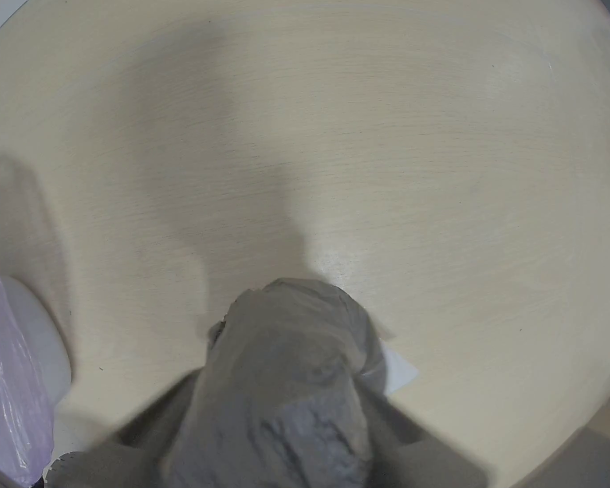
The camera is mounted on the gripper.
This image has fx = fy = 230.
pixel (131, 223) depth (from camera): 15.4 centimeters.
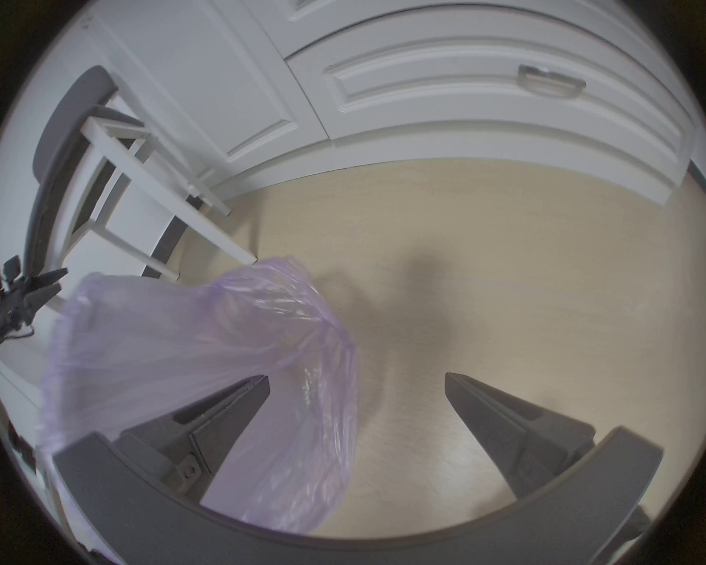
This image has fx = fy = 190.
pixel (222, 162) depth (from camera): 46.0 centimeters.
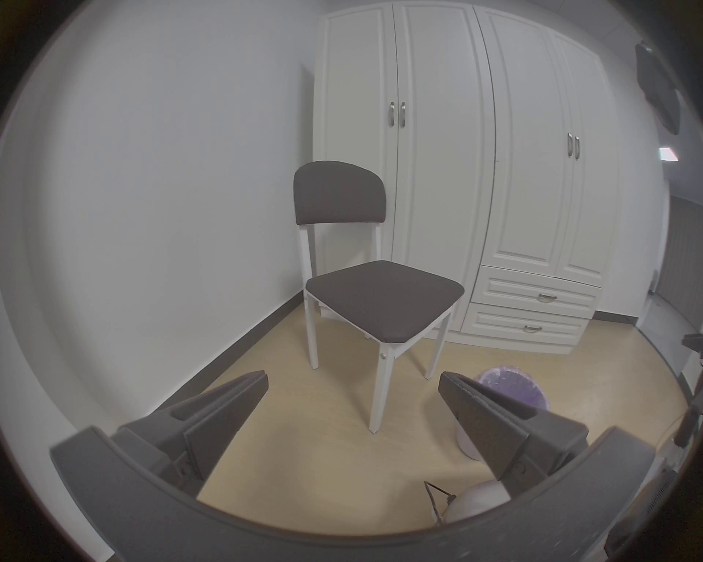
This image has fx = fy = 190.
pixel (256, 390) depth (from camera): 8.1 centimeters.
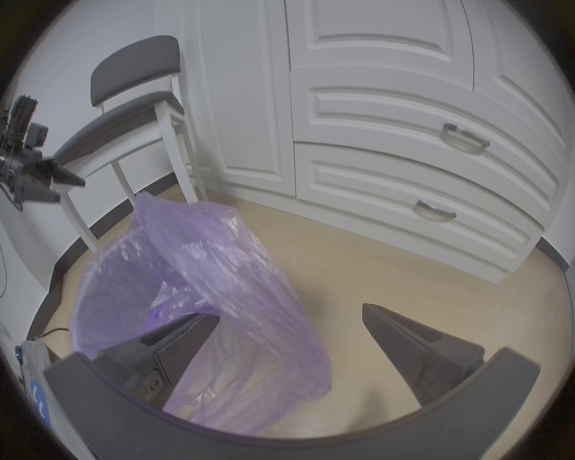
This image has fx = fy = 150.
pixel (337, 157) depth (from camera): 36.0 centimeters.
